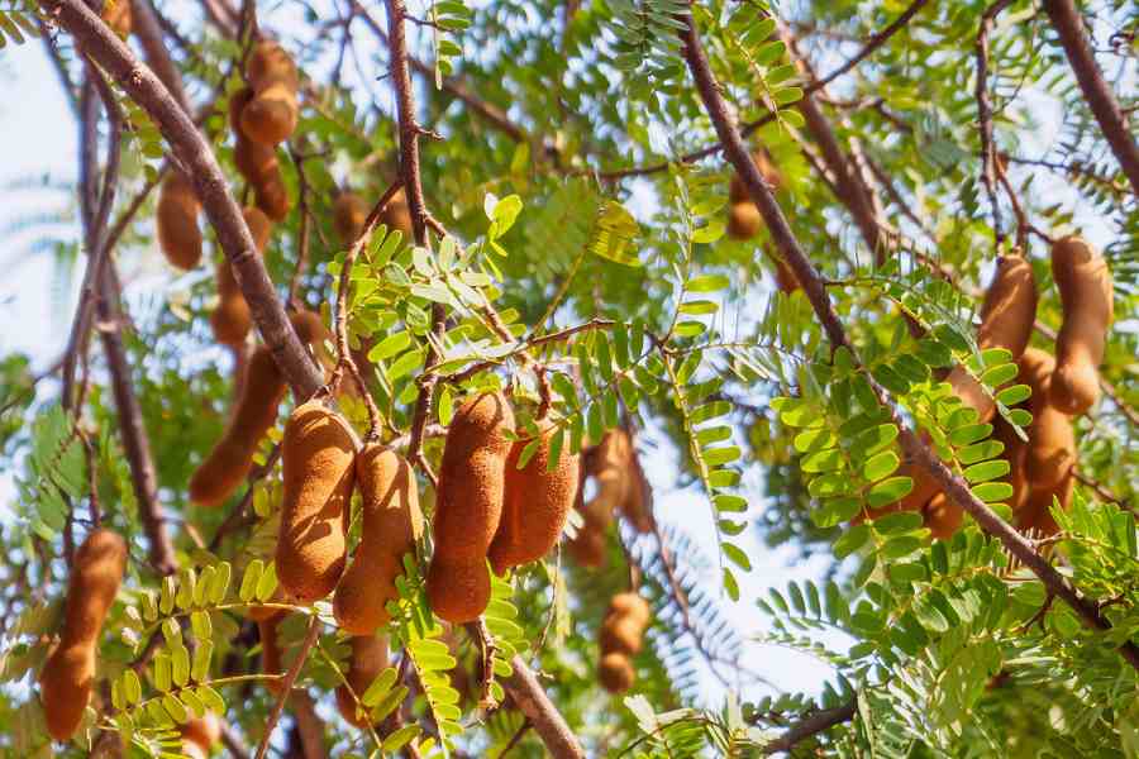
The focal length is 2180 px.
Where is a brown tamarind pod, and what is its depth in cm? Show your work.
Location: (470, 506)
Edges: (452, 620), (487, 392)
Span in the image = sqrt((487 - 452)^2 + (620 - 392)^2) = 231 px
Real span: about 9.8 cm
Distance = focal length * real span / span in the image = 2180 * 9.8 / 231 = 92.5 cm
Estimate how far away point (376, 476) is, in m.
0.944
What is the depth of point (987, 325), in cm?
119.5
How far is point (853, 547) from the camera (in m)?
1.016
